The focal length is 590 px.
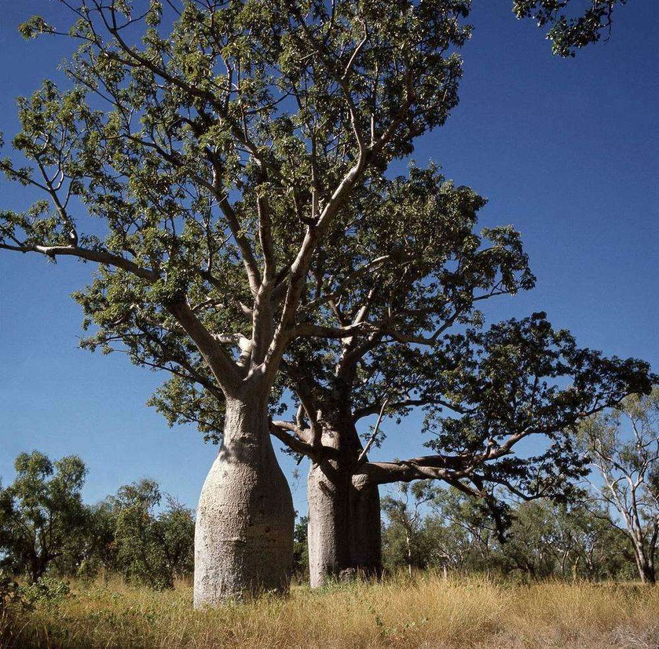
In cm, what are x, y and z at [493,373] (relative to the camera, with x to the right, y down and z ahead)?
(356, 107, 1288)

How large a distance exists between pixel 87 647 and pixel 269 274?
20.5 feet

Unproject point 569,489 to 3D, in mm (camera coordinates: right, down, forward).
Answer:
(5324, 3659, 13133)

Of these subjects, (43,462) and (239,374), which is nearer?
(239,374)

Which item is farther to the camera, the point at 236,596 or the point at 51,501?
the point at 51,501

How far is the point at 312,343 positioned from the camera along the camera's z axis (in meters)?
14.4

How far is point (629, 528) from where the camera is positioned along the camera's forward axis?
26125 millimetres

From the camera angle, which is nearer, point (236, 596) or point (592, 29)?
point (592, 29)

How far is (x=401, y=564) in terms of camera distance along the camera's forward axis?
3544 cm

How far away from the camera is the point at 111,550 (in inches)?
1043

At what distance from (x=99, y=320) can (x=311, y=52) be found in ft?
18.8

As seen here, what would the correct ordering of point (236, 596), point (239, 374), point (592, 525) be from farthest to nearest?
1. point (592, 525)
2. point (239, 374)
3. point (236, 596)

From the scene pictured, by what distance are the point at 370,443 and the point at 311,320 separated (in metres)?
3.42

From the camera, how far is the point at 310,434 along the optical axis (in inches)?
560

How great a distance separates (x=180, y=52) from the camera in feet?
35.7

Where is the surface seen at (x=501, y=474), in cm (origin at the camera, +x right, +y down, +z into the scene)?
(376, 329, 1299)

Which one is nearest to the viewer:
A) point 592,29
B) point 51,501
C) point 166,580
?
point 592,29

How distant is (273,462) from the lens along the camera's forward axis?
9922 millimetres

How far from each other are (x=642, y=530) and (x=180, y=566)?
20390mm

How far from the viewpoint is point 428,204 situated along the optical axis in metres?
11.5

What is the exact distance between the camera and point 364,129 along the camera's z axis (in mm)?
10211

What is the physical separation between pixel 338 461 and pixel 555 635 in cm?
743

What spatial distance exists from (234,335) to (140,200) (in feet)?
10.3
